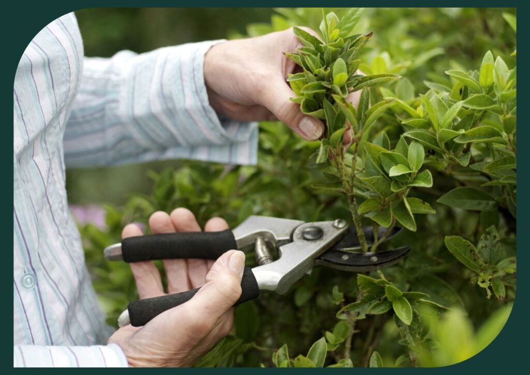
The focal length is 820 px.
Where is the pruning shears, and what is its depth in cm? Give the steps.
Location: (263, 241)
Opposite edges: (108, 260), (410, 247)
Span in pixels = sqrt((410 - 108)**2 + (260 - 247)**2) = 302 px
Actual span ~ 20.0 cm
Distance = focal length * actual span / span in pixels = 820 * 20.0 / 302 = 54.3 cm
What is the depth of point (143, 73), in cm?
62.5
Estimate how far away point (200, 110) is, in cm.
60.5
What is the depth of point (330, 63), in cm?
47.7
